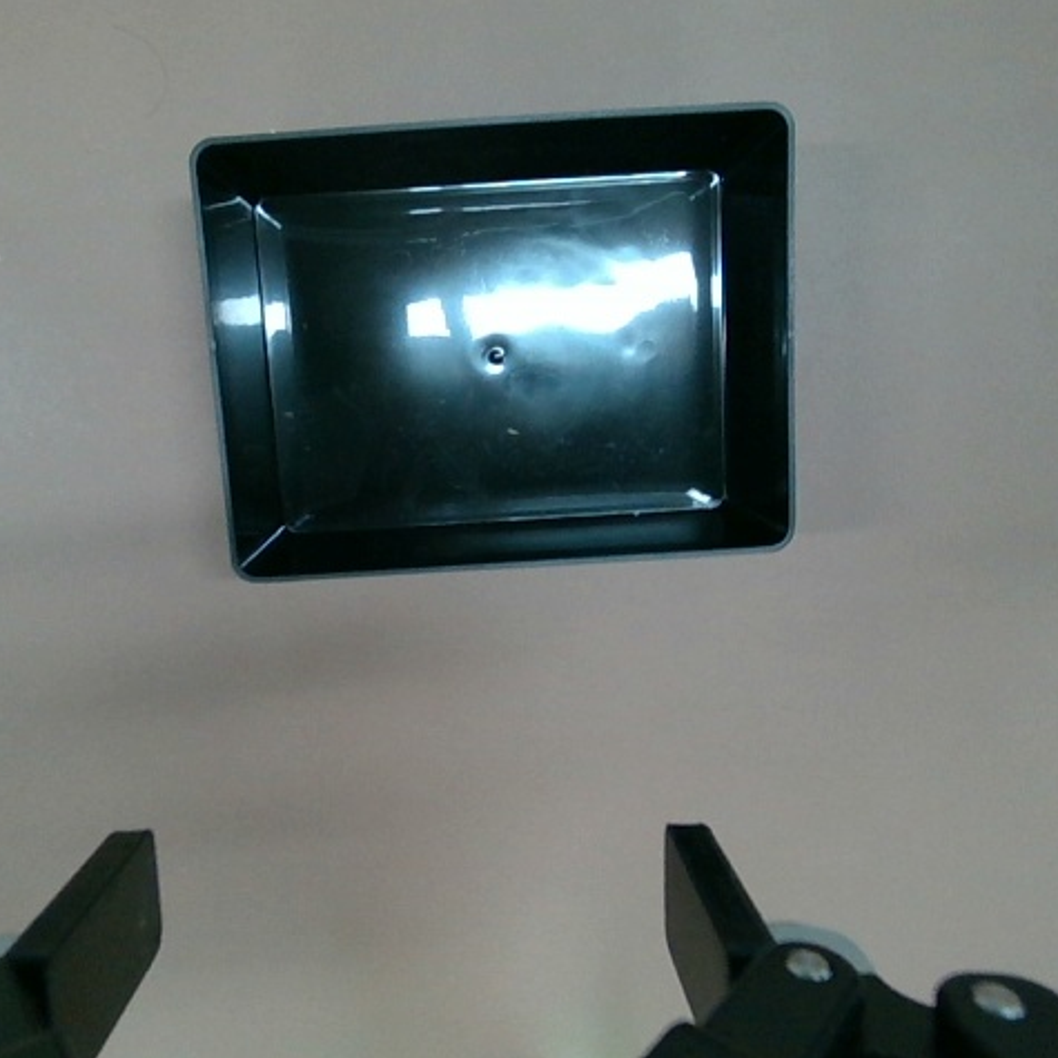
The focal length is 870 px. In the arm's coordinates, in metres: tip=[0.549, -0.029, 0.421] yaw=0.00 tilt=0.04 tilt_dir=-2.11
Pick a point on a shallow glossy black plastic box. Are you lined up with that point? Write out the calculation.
Shallow glossy black plastic box: pixel (500, 337)
Going straight down, the gripper lands at: (460, 521)
Error right in the picture ≈ 0.028 m
Error up in the picture ≈ 0.121 m
Picture right, in the arm's axes = (cos(yaw), sin(yaw)) = (cos(0.00), sin(0.00)) = (1.000, 0.000)
Picture up, in the arm's axes = (-sin(yaw), cos(yaw)) = (0.000, 1.000)
Move = error right · picture right + error up · picture up = 0.028 · (1.000, 0.000) + 0.121 · (0.000, 1.000) = (0.028, 0.121) m
Target = tip + move = (0.549, -0.029) + (0.028, 0.121) = (0.577, 0.092) m
Distance to move = √(0.028² + 0.121²) = 0.124 m
Lined up (within 0.02 m)? 0.124 ≥ 0.02, so no
